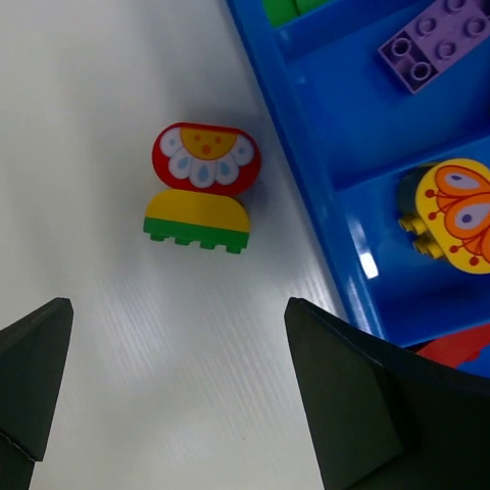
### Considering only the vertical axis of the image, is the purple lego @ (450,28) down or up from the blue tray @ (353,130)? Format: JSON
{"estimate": "up"}

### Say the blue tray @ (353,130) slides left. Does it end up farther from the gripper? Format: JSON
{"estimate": false}

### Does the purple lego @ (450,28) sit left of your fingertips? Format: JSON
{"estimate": false}

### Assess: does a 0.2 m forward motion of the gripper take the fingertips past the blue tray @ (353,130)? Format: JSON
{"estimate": true}

